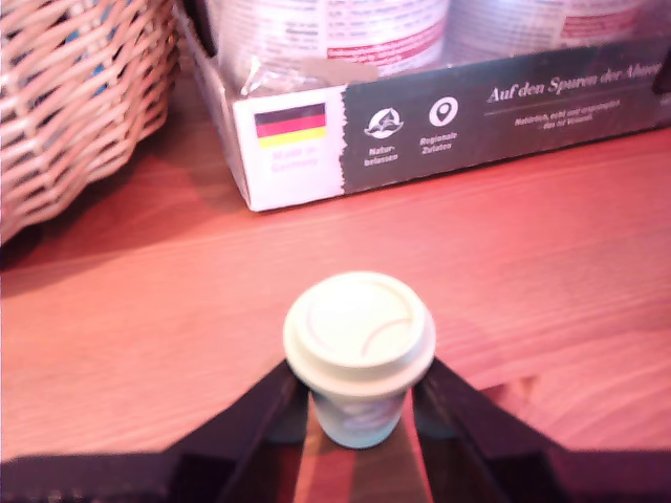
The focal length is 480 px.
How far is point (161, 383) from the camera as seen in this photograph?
149 mm

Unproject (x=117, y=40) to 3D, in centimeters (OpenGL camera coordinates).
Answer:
(-7.9, 7.7, -17.5)

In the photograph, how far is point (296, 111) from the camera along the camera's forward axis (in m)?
0.17

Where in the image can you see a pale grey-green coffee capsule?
(361, 335)

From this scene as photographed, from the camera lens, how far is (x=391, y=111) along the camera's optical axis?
7.27 inches

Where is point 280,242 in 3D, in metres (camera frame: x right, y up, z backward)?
(-0.022, 0.004, -0.192)

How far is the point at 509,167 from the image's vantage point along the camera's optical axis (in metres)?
0.23

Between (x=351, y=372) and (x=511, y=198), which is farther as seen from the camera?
(x=511, y=198)

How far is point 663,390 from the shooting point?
0.481 ft

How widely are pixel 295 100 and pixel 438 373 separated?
106mm

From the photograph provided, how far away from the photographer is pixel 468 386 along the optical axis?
103 mm

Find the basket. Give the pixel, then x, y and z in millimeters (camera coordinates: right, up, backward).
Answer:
[74, 106], at (-90, 51, -167)

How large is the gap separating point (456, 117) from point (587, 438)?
0.13 m

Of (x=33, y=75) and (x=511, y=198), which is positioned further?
(x=511, y=198)

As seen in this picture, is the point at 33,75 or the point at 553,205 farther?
the point at 553,205

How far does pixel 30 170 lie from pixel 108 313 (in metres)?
0.06

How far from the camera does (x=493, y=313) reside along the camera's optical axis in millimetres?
167

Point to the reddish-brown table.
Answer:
(545,240)

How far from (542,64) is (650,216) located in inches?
3.11

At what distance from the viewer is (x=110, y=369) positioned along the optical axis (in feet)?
0.50
